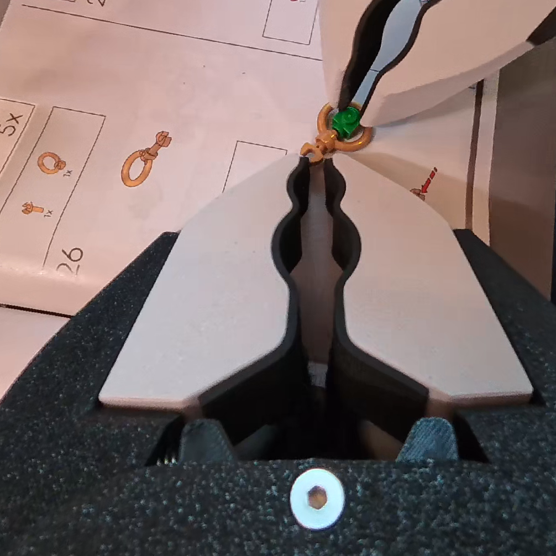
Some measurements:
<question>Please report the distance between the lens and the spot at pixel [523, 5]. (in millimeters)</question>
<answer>~85 millimeters</answer>
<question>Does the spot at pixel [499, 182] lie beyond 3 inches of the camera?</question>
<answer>yes</answer>
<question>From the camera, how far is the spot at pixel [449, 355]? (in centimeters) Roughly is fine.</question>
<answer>~7 centimeters</answer>
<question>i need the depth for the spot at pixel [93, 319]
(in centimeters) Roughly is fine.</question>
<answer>~8 centimeters</answer>
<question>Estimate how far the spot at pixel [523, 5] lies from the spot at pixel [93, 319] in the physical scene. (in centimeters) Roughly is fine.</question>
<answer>~11 centimeters</answer>
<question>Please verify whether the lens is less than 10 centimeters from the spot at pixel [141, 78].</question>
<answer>no</answer>
